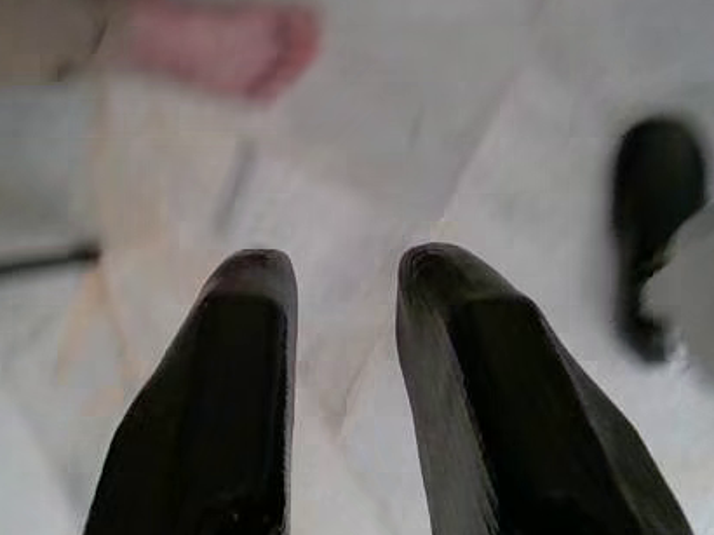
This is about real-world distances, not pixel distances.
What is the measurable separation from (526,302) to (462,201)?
567mm

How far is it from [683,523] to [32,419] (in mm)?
862

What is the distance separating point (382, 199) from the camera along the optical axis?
654mm

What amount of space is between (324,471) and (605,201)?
361mm

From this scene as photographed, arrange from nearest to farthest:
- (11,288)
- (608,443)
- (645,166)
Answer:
(608,443)
(645,166)
(11,288)

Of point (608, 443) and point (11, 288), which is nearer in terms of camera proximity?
point (608, 443)

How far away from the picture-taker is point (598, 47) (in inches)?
23.40

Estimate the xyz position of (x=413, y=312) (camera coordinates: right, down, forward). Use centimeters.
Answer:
(0.7, 0.6, 9.0)

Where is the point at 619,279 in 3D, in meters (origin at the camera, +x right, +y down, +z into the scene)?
(0.219, 0.009, 0.613)

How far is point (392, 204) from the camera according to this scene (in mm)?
652

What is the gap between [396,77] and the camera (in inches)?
25.02

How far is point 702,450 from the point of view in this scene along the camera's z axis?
0.61 metres

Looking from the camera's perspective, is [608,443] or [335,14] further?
[335,14]

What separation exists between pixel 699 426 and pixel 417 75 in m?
0.38

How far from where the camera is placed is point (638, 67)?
58.9cm

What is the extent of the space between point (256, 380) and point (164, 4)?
686 mm

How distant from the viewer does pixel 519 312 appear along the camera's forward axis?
0.07 m

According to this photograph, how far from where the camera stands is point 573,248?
61.7 cm

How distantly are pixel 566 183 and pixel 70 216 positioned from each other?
0.56m

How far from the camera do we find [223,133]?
0.68m

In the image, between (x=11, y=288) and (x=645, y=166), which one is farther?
(x=11, y=288)

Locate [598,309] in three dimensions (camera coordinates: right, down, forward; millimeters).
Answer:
(203, 34, 618)

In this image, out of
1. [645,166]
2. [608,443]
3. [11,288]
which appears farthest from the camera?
[11,288]
